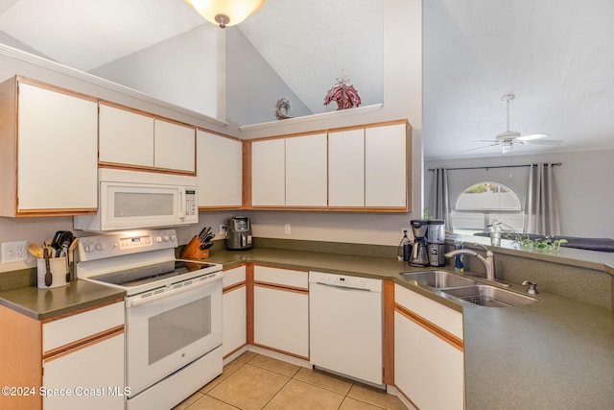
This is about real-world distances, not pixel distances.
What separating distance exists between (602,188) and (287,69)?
6323 millimetres

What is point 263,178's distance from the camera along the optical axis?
2.91m

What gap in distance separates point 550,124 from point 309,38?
4.08 m

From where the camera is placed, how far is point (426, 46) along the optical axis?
3.30 meters

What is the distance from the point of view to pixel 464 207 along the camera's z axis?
6871mm

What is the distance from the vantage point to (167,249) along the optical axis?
2.41 meters

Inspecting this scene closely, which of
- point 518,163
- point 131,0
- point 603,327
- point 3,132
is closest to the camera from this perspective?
point 603,327

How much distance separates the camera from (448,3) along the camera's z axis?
2.71 metres

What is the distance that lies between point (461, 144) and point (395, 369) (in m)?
5.04

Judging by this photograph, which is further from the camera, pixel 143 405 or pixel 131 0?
pixel 131 0

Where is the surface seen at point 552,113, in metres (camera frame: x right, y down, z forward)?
(3.61, -1.34, 4.27)

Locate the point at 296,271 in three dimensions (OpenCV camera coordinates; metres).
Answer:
(-0.08, 0.53, 2.33)

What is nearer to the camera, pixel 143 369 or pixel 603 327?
pixel 603 327

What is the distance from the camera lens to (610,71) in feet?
10.8

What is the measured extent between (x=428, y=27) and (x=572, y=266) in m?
2.67

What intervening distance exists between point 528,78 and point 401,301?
3.39m

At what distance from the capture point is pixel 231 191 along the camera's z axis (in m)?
2.87

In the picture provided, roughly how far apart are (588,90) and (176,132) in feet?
16.1

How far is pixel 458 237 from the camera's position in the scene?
2.50 m

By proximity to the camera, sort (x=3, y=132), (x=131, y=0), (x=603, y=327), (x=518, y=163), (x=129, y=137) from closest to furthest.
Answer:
(x=603, y=327)
(x=3, y=132)
(x=129, y=137)
(x=131, y=0)
(x=518, y=163)

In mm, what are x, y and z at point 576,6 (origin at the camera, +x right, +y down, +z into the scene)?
(2402, -1773, 2586)

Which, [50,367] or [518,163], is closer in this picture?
[50,367]

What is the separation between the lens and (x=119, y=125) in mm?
1943
